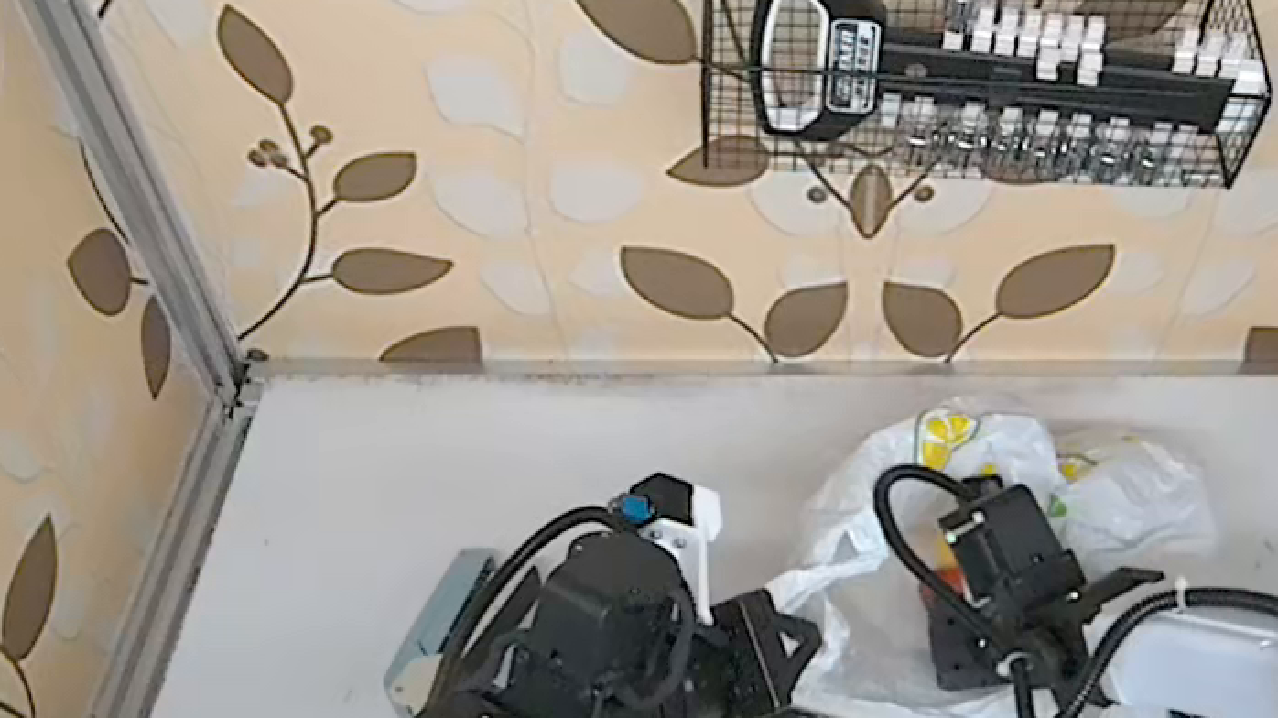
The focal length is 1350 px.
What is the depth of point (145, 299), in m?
1.161
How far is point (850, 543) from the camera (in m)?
0.854
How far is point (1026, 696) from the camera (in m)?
0.760
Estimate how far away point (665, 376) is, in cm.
123.3
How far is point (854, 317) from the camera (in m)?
1.224
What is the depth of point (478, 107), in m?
1.063
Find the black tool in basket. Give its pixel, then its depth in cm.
(828, 57), 85.8 cm
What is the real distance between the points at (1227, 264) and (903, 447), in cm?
45.2
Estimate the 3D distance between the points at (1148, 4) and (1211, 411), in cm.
38.7
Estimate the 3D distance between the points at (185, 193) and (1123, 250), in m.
0.794
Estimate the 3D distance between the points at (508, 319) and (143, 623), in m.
0.402
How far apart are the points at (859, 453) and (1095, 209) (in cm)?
39.1
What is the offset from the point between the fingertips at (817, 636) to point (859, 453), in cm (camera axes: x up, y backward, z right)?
11.4, -7.4, 3.0
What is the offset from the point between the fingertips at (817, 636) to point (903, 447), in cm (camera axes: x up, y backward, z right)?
11.8, -8.3, 6.0
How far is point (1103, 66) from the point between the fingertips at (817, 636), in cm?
39.2
